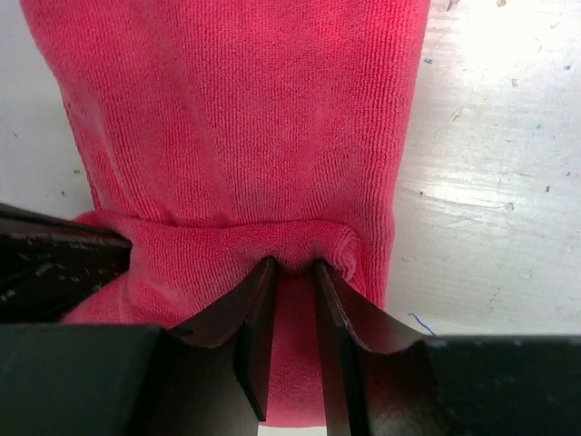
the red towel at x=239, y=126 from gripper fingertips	60 millimetres.
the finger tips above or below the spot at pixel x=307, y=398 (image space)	Above.
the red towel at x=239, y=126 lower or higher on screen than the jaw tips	Higher.
